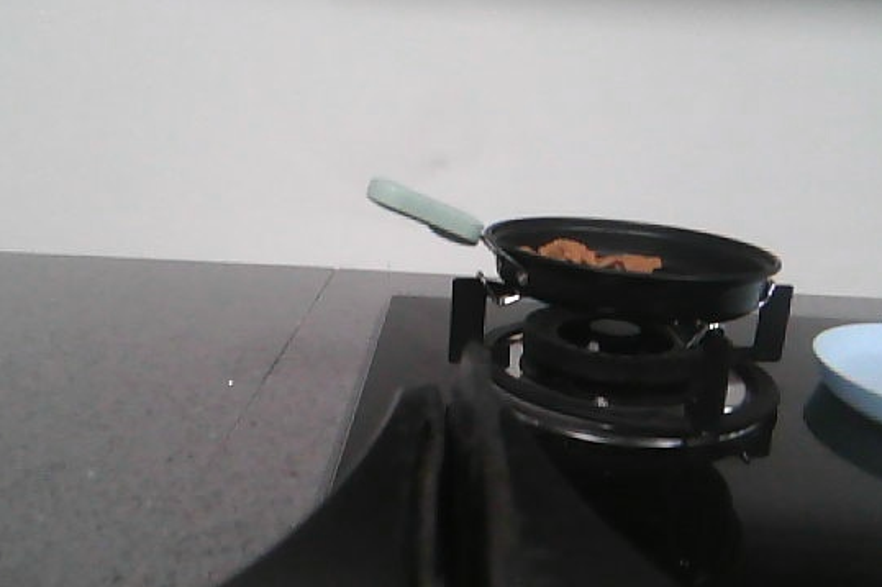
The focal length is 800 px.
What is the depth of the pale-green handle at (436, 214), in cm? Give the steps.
Real size ≈ 6.1 cm
Edges: (369, 184), (480, 235)
Size in pixels = √((480 - 369)² + (235 - 184)²) = 122 px
Distance = focal length · real size / size in pixels = 800 · 6.1 / 122 = 40.0 cm
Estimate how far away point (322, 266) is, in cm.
75.5
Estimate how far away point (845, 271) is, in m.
0.76
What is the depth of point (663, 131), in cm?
72.3
